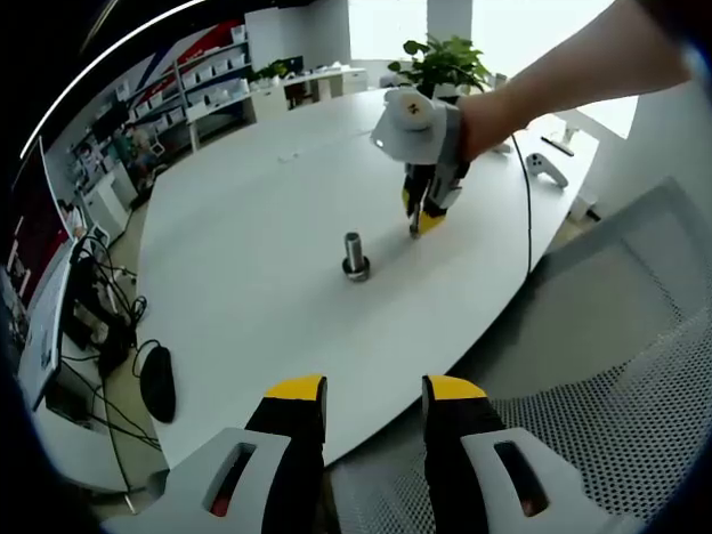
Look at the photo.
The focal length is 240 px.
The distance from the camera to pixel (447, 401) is 8 cm.
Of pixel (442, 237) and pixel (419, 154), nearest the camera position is pixel (419, 154).
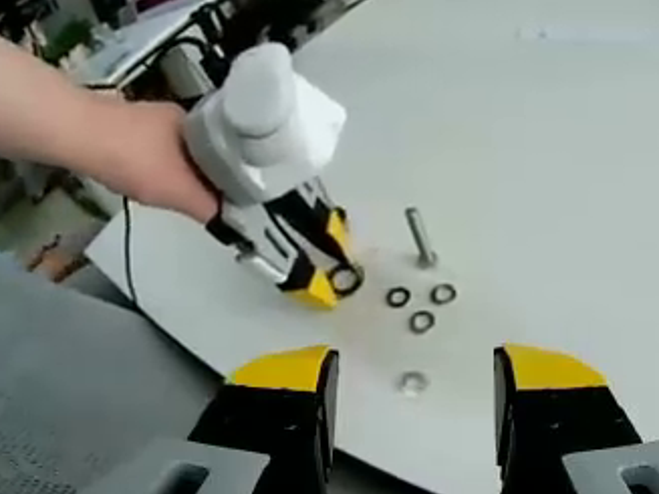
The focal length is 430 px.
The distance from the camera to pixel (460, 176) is 39 cm.
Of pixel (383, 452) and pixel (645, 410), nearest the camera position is pixel (645, 410).
